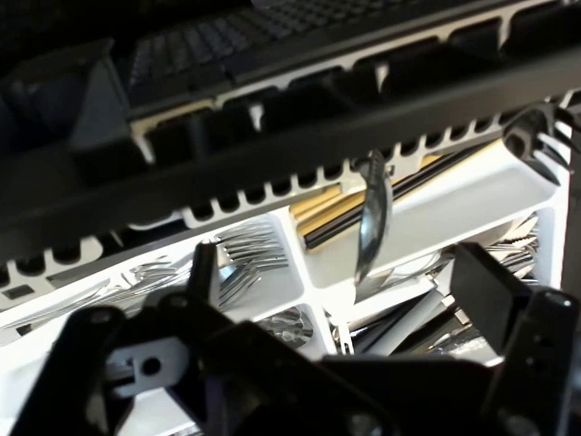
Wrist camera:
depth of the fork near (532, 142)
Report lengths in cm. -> 20.1cm
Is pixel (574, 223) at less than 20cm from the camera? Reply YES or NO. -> NO
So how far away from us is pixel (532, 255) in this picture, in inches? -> 16.5in
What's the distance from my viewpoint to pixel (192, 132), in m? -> 0.076m
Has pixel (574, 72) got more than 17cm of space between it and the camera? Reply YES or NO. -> NO
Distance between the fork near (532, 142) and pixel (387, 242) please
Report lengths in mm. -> 185mm
